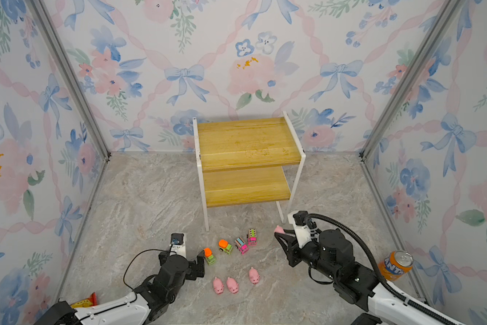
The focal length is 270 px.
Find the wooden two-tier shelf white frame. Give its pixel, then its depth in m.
(237, 157), 0.761 m
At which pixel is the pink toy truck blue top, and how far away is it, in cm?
(239, 243), 92.0 cm
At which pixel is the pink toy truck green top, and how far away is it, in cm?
(252, 238), 93.5 cm
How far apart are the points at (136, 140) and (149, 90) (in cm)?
26.4
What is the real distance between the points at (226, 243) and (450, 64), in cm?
87.3
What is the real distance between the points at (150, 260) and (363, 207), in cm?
81.6
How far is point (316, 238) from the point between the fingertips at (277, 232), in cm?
11.3
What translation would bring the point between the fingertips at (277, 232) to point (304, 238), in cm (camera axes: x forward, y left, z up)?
-10.3, -4.8, 0.3
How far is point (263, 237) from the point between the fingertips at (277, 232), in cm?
17.4
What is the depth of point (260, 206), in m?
1.06
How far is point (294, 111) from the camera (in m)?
1.10
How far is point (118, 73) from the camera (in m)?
0.96
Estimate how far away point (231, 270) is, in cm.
89.5
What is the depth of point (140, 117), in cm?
112.0
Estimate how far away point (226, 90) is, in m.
1.03
